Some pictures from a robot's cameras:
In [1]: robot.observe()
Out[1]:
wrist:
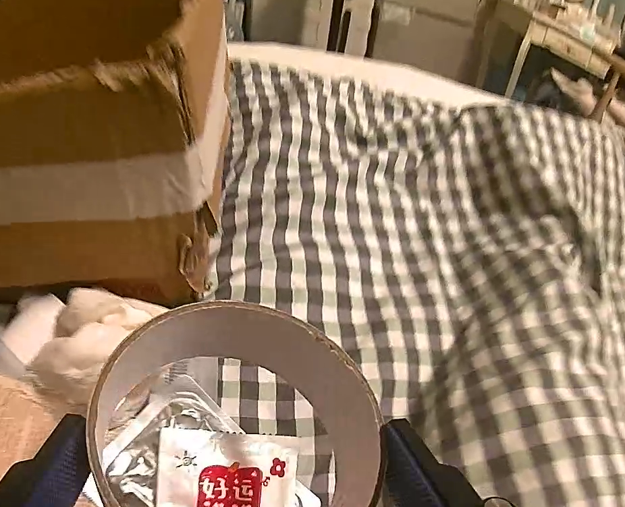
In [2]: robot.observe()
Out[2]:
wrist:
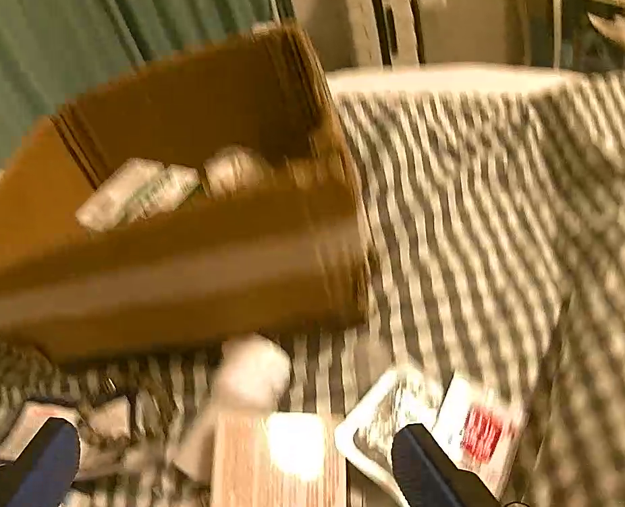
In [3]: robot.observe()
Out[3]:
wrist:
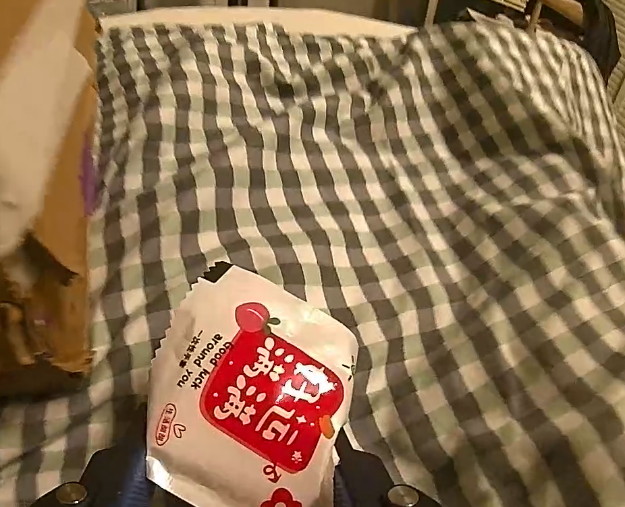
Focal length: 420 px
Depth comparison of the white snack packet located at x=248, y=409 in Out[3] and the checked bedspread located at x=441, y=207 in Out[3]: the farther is the checked bedspread.
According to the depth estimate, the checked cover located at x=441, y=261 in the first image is 28.9 cm from the camera.
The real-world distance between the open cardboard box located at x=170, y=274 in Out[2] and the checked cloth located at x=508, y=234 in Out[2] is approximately 27.3 cm.
